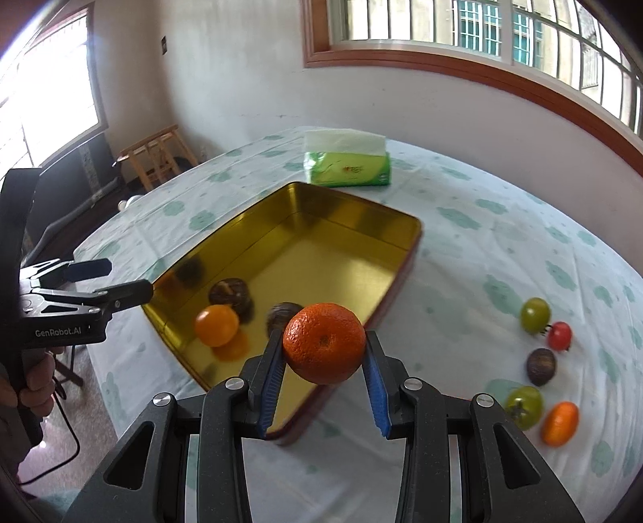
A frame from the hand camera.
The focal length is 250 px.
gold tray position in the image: <361, 225>
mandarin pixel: <323, 342>
